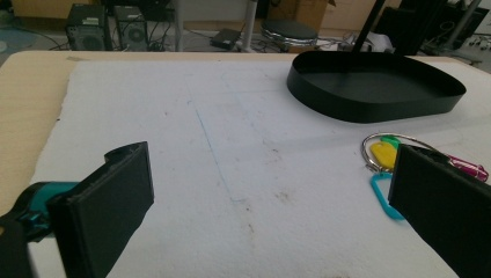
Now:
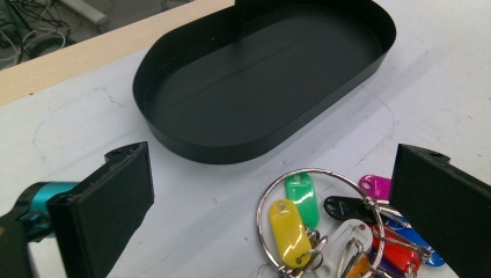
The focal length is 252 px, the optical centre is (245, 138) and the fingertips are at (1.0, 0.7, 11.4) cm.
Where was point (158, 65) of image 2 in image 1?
[298, 68]
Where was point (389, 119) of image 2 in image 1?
[459, 136]
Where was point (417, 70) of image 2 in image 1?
[482, 120]
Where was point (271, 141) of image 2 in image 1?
[371, 117]
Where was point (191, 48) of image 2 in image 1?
[316, 67]
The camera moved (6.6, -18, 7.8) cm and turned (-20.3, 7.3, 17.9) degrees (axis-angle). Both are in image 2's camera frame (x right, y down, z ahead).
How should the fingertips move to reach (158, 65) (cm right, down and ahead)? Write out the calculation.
In image 1: (298, 68)
Lens distortion: small
Corrected for the turn = (298, 68) rotated by (20.3, -7.3, -17.9) degrees = (229, -52)
Shift in y = -52 − 65 = -117 px
Pixels from centre = -52 − 138 = -190 px
Depth = (focal length × move down − pixels from centre × move ahead) ÷ shift = (252 × (-18) − (-190) × 7.8) ÷ (-117) = (-4536 − (-1482)) ÷ (-117) = -3054 ÷ (-117) = 26.1 cm
Right of the camera ≈ -9.2 cm
Down from the camera ≈ -7.7 cm
Offset = (right, down, depth) − fingertips = (-9.2, -7.7, 26.1) − (1.0, 0.7, 11.4) = (-10.2, -8.4, 14.7) cm
Between the fingers? no
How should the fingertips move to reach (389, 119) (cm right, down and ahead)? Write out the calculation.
In image 1: (459, 136)
Lens distortion: small
Corrected for the turn = (459, 136) rotated by (20.3, -7.3, -17.9) degrees = (404, -16)
Shift in y = -16 − 119 = -135 px
Pixels from centre = -16 − 138 = -154 px
Depth = (focal length × move down − pixels from centre × move ahead) ÷ shift = (252 × (-18) − (-154) × 7.8) ÷ (-135) = (-4536 − (-1201.2)) ÷ (-135) = -3334.8 ÷ (-135) = 24.7 cm
Right of the camera = (x − centre x) × depth ÷ focal length = (389 − 245) × 24.7 ÷ 252 = 14.1 cm
Down from the camera = (y − centre y) × depth ÷ focal length = (119 − 138) × 24.7 ÷ 252 = -1.9 cm
Offset = (right, down, depth) − fingertips = (14.1, -1.9, 24.7) − (1.0, 0.7, 11.4) = (13.1, -2.6, 13.3) cm
Between the fingers? no
